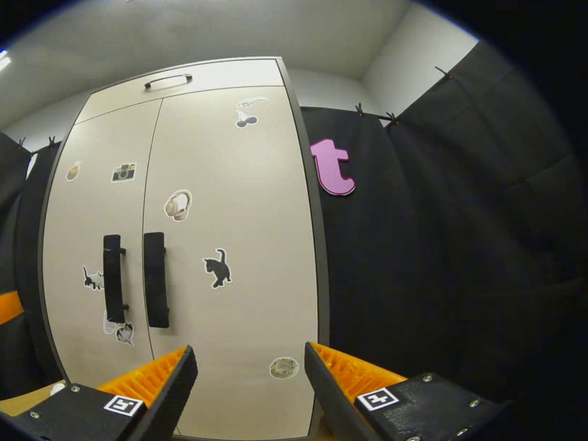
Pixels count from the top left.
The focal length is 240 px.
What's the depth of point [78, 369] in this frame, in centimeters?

18.8

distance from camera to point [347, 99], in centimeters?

157.1

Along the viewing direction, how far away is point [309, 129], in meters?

0.895

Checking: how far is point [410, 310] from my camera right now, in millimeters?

710

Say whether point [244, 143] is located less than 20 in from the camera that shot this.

Yes

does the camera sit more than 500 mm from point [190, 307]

No

